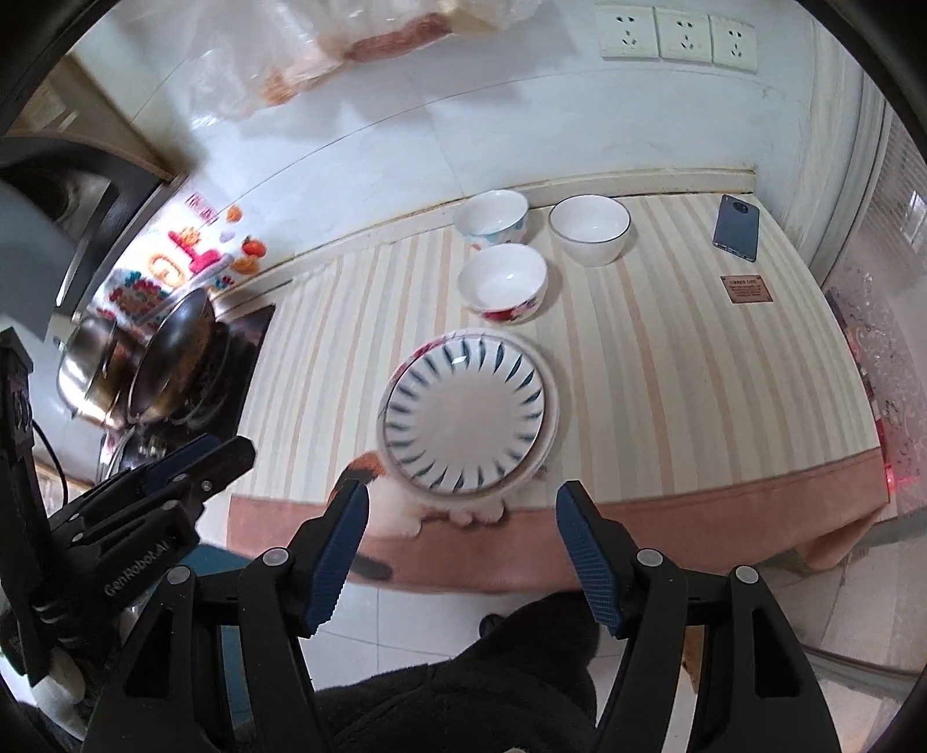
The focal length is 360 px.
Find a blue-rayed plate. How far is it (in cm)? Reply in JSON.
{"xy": [462, 416], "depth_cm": 39.9}
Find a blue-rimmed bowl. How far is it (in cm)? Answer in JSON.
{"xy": [491, 218], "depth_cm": 52.2}
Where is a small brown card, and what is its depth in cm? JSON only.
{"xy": [745, 288], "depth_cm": 36.0}
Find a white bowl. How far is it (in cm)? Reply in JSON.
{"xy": [590, 228], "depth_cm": 47.6}
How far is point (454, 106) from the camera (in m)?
0.389
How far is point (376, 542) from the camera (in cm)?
38.2
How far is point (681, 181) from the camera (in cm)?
44.6
